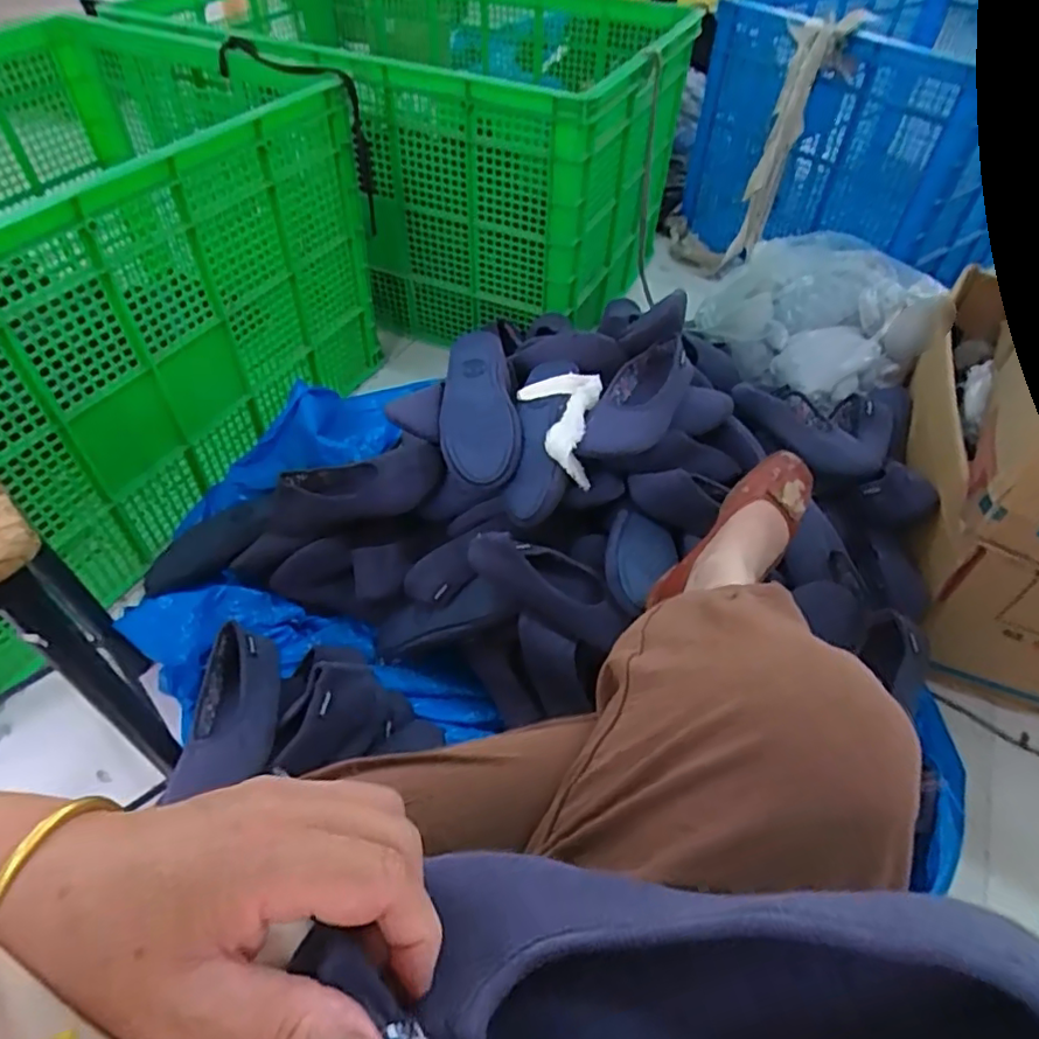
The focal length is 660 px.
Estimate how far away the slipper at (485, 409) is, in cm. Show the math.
Edges: (464, 334), (492, 488)
True size across the line of sight ≈ 20.7 cm
Size in the image = √((492 - 464)² + (488 - 334)²) = 157 px
Distance = focal length × true size / size in the image = 660 × 20.7 / 157 = 87.0 cm
